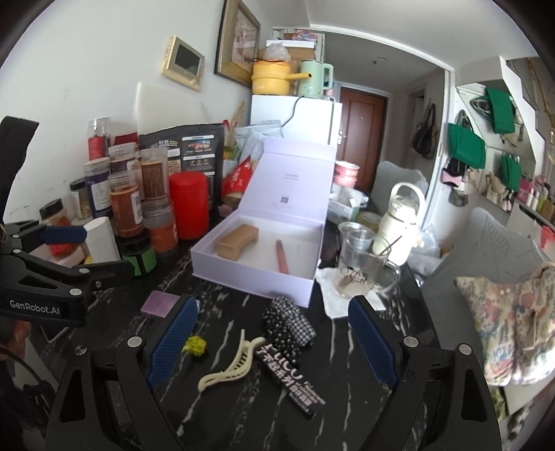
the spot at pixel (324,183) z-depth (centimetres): 55.4
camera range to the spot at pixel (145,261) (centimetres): 35.4
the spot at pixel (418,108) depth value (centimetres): 204.0
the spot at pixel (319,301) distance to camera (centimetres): 35.6
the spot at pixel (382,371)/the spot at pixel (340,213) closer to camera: spot at pixel (382,371)
